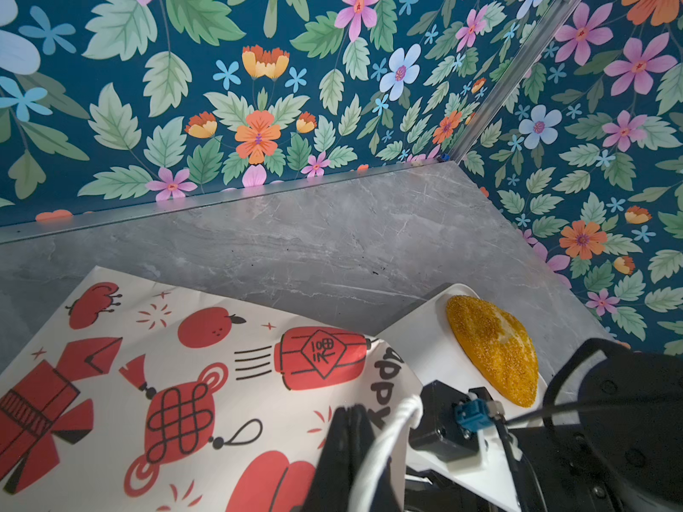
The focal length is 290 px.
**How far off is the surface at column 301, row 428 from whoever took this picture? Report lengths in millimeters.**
178 mm

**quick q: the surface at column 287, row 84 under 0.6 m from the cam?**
yep

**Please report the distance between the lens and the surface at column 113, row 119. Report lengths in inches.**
12.8 in

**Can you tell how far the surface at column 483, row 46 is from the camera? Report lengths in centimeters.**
56.0 cm

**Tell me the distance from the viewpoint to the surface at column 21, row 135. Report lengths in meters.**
0.294 m

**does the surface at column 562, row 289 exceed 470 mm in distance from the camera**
yep

